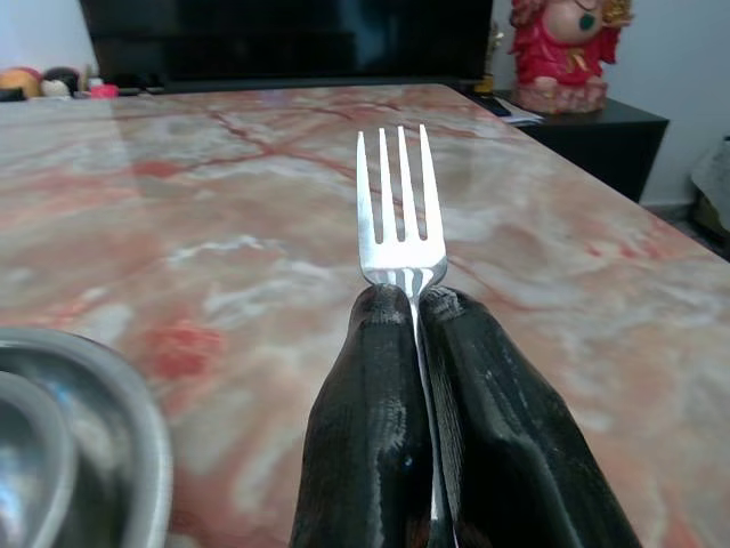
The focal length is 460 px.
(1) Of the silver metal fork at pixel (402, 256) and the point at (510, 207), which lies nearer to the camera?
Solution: silver metal fork at pixel (402, 256)
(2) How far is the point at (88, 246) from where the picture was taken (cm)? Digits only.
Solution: 32
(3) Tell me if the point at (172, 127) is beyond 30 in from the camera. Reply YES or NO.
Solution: NO
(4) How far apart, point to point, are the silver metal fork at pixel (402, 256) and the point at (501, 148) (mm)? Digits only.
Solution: 409
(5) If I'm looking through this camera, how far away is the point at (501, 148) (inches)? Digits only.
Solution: 19
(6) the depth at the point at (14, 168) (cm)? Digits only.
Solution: 45
